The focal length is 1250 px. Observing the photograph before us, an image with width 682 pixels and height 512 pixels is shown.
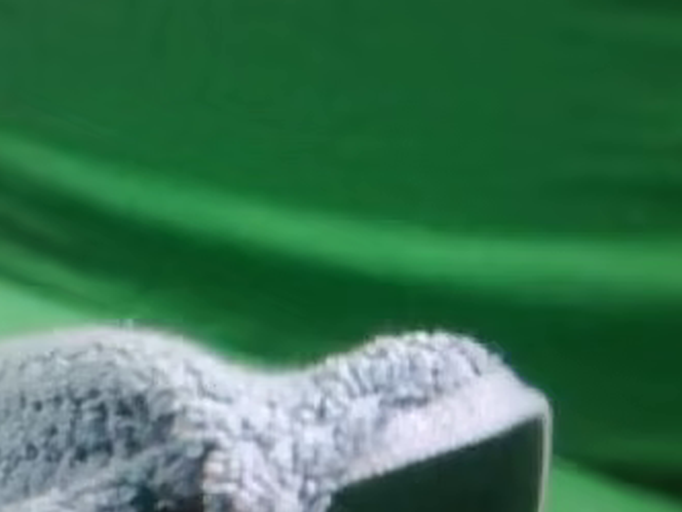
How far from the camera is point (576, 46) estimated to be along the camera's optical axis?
1.515 feet

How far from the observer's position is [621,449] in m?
0.611

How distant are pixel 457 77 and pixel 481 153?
0.118 ft

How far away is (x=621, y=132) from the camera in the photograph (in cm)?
48.2

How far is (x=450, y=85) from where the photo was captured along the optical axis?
48.4 centimetres

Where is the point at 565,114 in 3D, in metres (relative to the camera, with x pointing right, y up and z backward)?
(0.083, 0.052, -0.481)

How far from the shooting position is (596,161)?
0.493m

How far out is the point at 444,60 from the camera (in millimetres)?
477

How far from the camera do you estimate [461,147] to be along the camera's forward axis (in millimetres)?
503

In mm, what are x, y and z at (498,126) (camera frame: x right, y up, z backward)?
(59, 49, -492)

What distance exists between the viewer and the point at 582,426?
23.85 inches

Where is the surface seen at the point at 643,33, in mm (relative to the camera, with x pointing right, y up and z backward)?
(103, 75, -452)

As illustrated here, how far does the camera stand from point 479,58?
473mm
